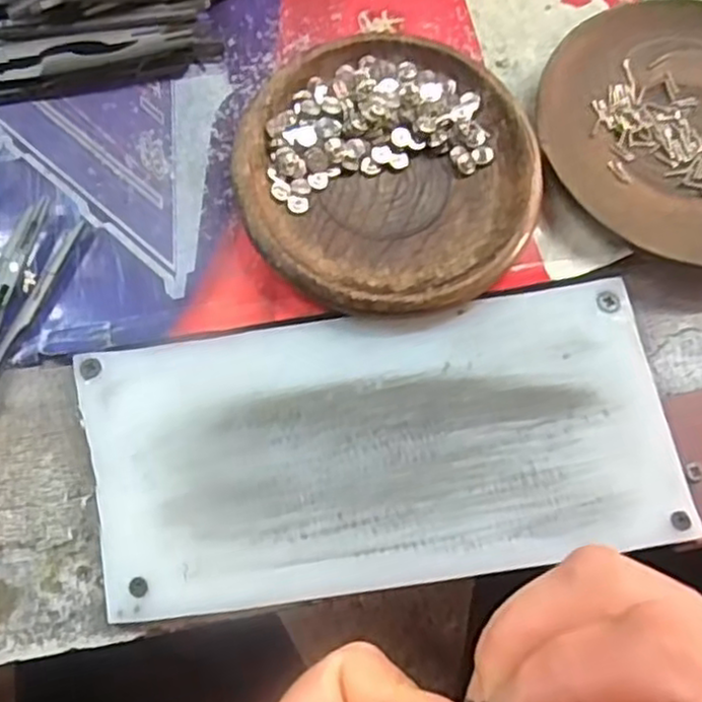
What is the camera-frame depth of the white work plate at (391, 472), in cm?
24.8
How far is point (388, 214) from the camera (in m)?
0.264
